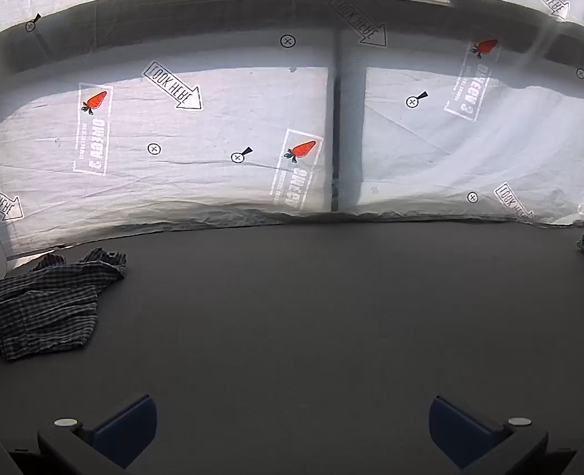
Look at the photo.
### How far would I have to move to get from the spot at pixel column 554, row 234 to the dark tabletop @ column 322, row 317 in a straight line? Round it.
0.65 metres

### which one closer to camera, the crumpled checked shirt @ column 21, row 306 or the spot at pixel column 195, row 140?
the crumpled checked shirt @ column 21, row 306

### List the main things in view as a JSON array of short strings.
["dark flat surface", "crumpled checked cloth", "pale printed sheeting", "two gripper fingers"]

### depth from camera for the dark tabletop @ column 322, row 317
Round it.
0.59 metres

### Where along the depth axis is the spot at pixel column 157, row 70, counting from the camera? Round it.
0.75 metres

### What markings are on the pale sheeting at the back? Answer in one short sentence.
It is printed with red carrot-like or strawberry-like pictures, lettering, arrows and small circled crosses.

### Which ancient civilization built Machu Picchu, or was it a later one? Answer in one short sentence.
Machu Picchu was built by the Inca in the 15th century, so it is not truly ancient.

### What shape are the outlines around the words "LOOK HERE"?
Arrow-shaped

